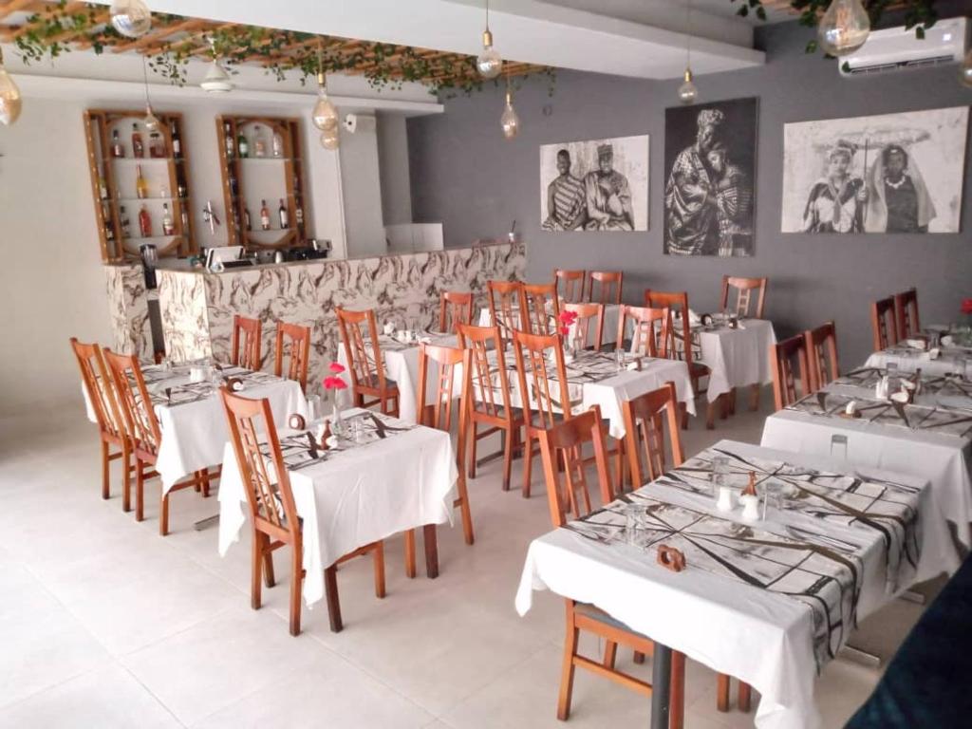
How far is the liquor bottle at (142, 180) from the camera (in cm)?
720.3
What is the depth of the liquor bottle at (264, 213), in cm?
804.7
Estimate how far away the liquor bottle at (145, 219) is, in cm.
723.4
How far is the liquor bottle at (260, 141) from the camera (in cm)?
803.1
